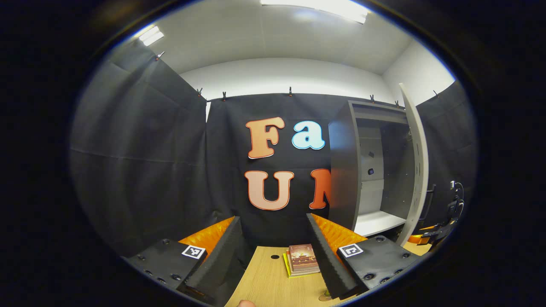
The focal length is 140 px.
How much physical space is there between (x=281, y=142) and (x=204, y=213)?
2.625ft

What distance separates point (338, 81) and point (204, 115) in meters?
1.577

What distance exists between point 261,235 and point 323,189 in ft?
1.986

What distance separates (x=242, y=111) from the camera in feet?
3.400

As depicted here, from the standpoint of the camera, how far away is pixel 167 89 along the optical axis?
49.3 cm

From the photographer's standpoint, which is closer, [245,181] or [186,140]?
[186,140]

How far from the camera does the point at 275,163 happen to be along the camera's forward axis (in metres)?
0.930

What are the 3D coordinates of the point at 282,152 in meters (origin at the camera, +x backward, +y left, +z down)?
(-0.941, -0.071, -0.023)

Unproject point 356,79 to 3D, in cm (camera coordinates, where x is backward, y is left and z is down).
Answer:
(-134.0, -116.3, -119.3)

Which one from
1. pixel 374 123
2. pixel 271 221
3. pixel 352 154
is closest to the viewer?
pixel 352 154

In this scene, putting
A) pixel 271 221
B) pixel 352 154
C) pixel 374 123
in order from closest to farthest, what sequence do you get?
pixel 352 154, pixel 374 123, pixel 271 221

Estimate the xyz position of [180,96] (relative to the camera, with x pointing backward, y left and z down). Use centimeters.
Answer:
(-63.0, 56.9, -41.4)

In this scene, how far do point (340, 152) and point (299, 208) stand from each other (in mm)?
521

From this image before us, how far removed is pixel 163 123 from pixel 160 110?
0.083m

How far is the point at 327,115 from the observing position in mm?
980

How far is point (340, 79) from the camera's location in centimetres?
133.8

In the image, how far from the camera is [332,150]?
746 millimetres

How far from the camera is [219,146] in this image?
3.182 feet

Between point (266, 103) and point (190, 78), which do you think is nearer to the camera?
point (266, 103)

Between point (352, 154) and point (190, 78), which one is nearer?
point (352, 154)

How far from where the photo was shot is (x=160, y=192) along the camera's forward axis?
46.6 centimetres

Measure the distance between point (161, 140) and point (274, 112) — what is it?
814 millimetres

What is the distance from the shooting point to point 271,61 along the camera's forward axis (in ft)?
4.787
